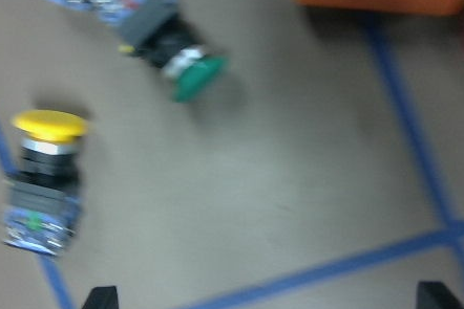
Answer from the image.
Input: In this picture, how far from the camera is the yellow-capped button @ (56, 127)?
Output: 10.9 in
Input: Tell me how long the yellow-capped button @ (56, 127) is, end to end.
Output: 1.7 in
